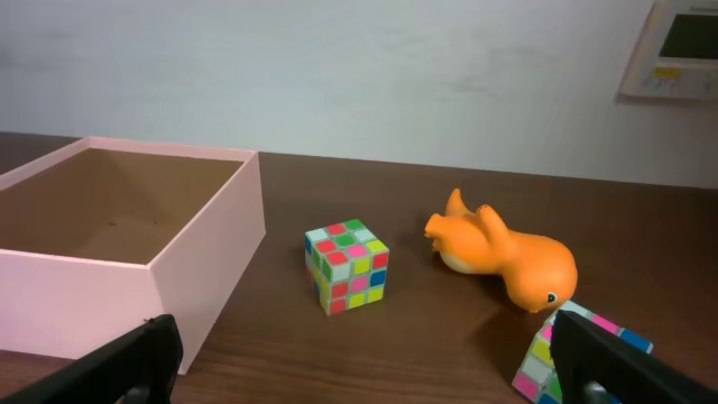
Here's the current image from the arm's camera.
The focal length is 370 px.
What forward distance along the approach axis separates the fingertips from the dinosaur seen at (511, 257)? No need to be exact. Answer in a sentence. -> Ignoring sideways offset, the dinosaur seen at (511, 257) is ahead of the fingertips along the approach axis by 20 cm.
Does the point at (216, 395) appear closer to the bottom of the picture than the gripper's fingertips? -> Yes.
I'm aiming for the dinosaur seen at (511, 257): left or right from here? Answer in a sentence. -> To center on the dinosaur seen at (511, 257), the arm must translate right.
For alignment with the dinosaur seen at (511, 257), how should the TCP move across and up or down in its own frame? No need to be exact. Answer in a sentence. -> The sideways and vertical offset from the gripper's axis to the dinosaur seen at (511, 257) is 14 cm to the right and 11 cm down.
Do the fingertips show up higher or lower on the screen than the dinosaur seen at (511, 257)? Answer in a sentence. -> The fingertips are lower in the 2D image.
